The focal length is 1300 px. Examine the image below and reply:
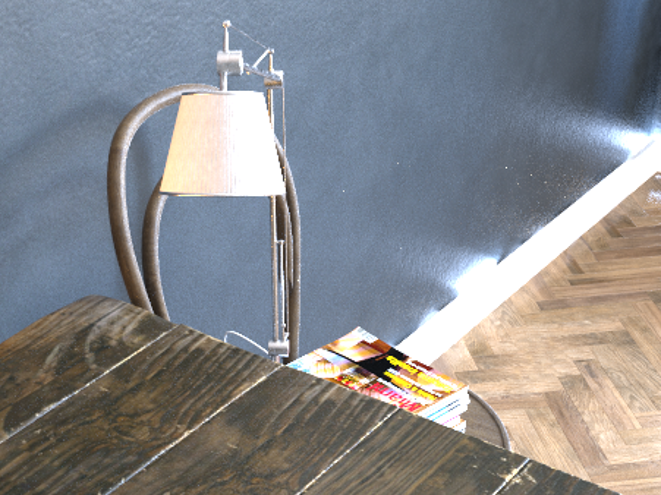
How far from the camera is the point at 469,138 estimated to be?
282 centimetres

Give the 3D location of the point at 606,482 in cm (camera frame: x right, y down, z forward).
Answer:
(52, 45, 251)

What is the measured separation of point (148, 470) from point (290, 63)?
1000 mm

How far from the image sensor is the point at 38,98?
1.72 metres

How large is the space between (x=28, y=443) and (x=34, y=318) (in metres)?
0.44

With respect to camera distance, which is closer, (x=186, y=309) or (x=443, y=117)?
(x=186, y=309)

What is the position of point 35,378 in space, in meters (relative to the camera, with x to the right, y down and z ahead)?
(-0.35, 0.16, 1.52)

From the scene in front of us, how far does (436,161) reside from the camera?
8.92 feet

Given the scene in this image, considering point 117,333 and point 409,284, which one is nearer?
point 117,333

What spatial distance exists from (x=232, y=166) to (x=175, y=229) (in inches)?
35.7

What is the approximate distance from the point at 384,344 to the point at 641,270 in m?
1.45

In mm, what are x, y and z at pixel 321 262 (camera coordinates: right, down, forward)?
(-17, 29, 2451)

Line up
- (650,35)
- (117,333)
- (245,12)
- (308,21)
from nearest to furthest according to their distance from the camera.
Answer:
1. (117,333)
2. (245,12)
3. (308,21)
4. (650,35)

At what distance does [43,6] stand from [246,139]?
2.10ft

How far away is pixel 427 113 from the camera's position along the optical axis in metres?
2.63

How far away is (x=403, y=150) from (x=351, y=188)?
183mm

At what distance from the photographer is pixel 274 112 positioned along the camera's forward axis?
2.19 m

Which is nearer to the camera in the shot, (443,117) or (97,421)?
(97,421)

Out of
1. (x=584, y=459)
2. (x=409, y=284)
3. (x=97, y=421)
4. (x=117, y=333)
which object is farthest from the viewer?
(x=409, y=284)

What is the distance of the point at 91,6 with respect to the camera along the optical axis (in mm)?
1761

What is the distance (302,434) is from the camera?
4.67 feet

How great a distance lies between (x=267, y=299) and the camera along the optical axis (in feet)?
7.64

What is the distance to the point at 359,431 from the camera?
56.2 inches
